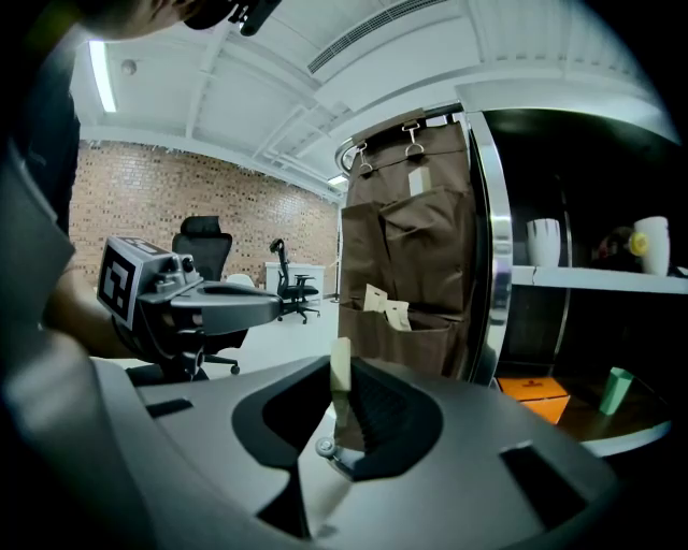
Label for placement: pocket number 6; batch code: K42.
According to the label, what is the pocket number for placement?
The pocket number for placement is 6.
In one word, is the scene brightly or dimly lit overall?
Brightly
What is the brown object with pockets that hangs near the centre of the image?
It is a brown fabric hanging organiser.
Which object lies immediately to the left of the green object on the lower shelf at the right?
An orange box lies immediately to the left of the green object.
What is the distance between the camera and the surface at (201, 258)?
roughly 1050 mm
